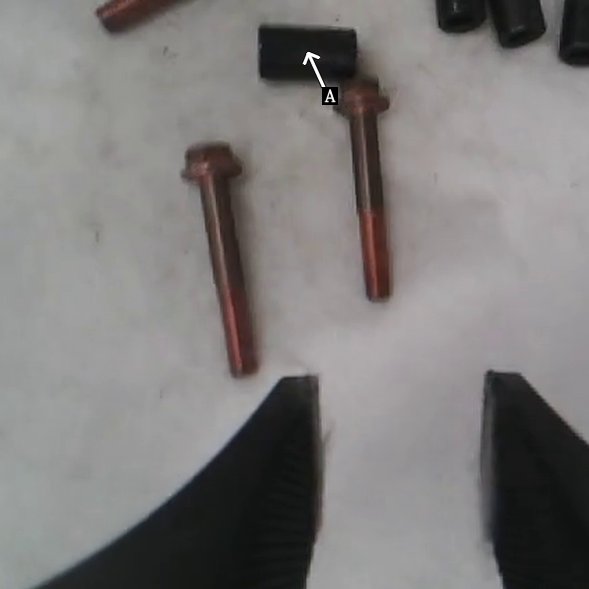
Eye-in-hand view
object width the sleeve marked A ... 2 centimetres.
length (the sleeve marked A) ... 3 centimetres.
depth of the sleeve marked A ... 23 centimetres.
